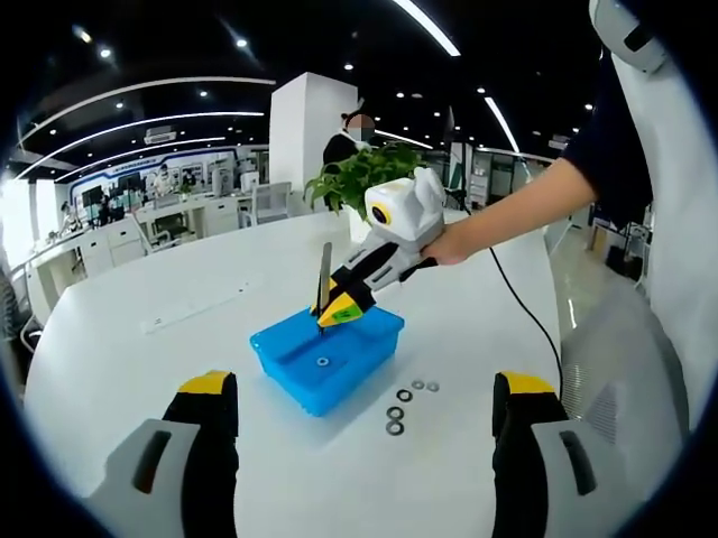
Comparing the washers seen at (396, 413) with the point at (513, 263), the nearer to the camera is the washers seen at (396, 413).
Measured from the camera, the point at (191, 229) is 2.74m away.
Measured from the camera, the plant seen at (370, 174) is 0.64m away.
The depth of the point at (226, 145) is 4.70m.
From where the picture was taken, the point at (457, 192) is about 1.78m away.
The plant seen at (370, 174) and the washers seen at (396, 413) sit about 0.60m from each other.
